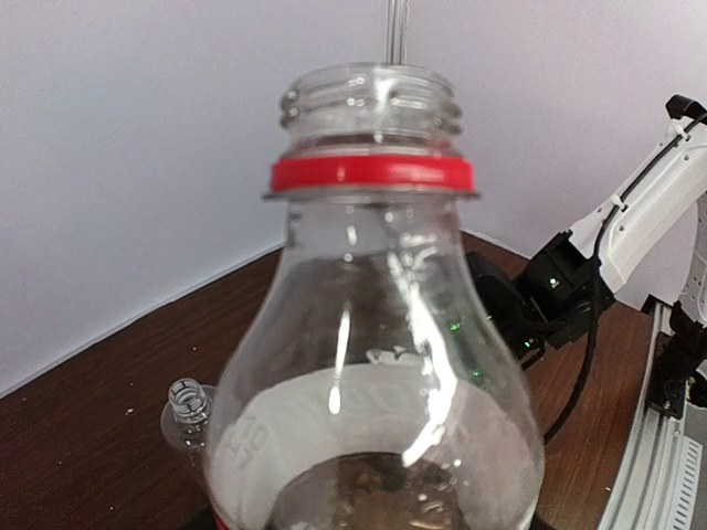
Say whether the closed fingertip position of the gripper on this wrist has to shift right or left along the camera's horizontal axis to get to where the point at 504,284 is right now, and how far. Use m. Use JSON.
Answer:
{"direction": "right", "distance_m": 0.111}

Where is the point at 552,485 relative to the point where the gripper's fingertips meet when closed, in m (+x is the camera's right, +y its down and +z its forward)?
(0.216, 0.186, 0.249)

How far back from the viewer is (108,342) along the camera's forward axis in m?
0.51

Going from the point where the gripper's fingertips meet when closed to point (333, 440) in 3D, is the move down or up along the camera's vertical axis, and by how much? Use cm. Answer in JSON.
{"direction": "up", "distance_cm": 2.9}

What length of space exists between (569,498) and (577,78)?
0.69m

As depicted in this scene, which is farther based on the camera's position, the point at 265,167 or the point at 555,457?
the point at 265,167

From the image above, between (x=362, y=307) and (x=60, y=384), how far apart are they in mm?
616

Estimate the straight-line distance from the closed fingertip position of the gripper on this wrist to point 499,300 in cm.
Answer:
22.7

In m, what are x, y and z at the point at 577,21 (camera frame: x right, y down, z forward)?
(0.398, -0.475, 0.500)

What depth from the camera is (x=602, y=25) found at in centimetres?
47.3

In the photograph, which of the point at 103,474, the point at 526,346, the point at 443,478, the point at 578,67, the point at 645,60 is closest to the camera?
the point at 443,478

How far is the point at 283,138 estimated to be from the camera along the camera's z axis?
2.236ft

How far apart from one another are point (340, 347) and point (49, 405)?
0.60 metres

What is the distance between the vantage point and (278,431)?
5.2 centimetres

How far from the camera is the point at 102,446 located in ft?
1.18

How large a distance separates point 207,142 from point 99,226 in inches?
8.89

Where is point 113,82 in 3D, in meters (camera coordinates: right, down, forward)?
(-0.362, -0.281, 0.403)

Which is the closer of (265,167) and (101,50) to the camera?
(101,50)

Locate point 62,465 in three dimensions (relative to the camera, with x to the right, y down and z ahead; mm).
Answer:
(-384, 241, 324)

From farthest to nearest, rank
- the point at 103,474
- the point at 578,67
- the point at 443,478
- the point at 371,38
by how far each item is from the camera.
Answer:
the point at 371,38, the point at 578,67, the point at 103,474, the point at 443,478

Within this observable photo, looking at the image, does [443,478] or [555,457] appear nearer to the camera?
[443,478]

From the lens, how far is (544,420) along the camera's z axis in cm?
41.8

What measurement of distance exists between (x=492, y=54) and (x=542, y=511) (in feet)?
2.61

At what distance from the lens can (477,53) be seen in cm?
67.0

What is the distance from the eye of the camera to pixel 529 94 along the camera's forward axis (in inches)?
25.15

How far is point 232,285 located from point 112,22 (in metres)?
0.49

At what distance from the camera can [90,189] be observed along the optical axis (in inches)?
17.35
